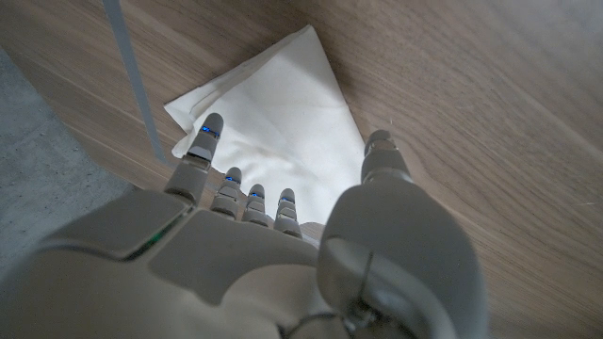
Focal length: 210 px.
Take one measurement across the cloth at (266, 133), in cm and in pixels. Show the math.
Real size ≈ 22.2 cm
Opposite edges: (231, 70), (316, 221)
Apparent size = √((316 - 231)² + (221 - 70)²) = 173 px
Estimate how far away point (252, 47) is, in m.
0.170
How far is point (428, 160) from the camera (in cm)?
19.1
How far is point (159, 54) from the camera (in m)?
0.207
